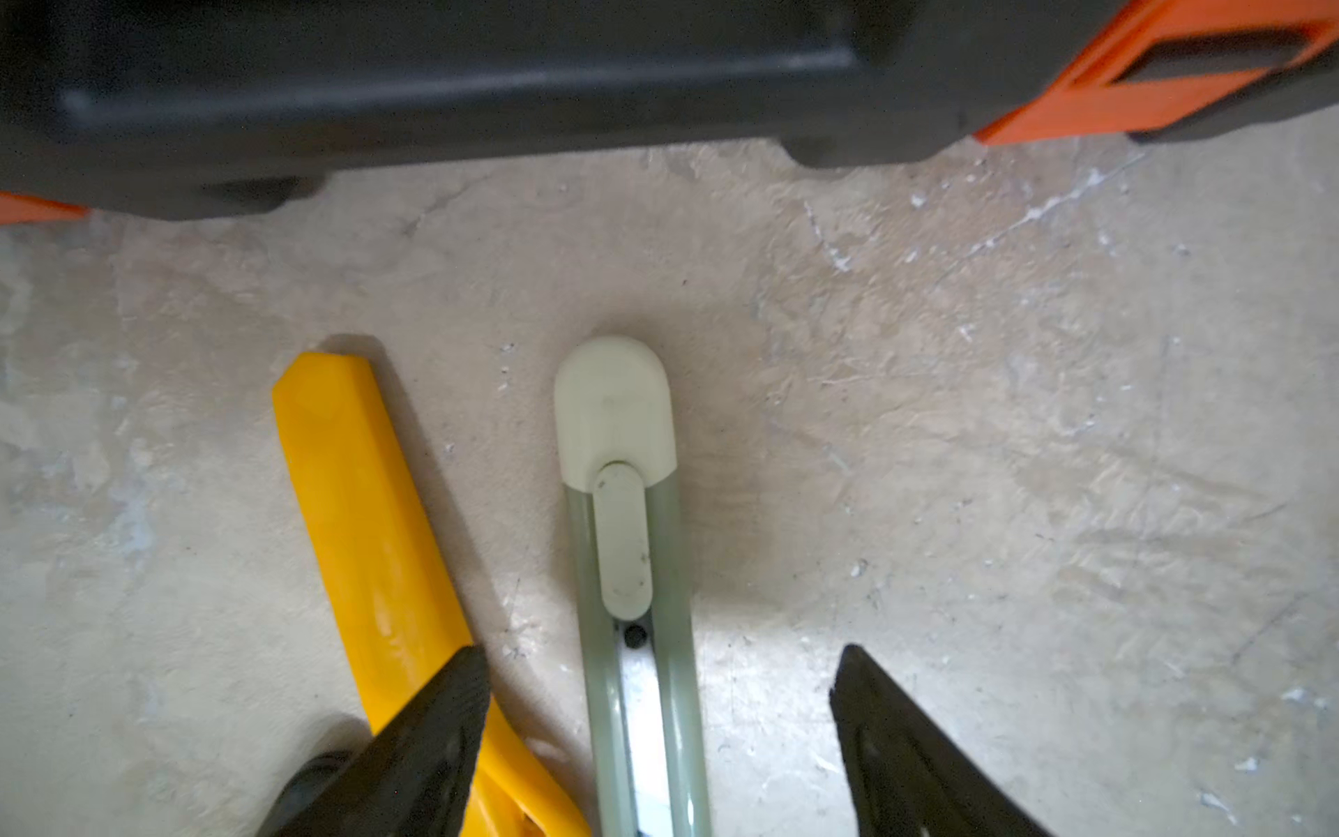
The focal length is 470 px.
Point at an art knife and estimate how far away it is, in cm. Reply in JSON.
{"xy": [623, 521], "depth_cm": 10.5}
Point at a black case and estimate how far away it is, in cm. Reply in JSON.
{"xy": [507, 86], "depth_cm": 6.9}
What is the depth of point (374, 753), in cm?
6.7
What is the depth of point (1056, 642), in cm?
11.9
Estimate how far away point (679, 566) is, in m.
0.11
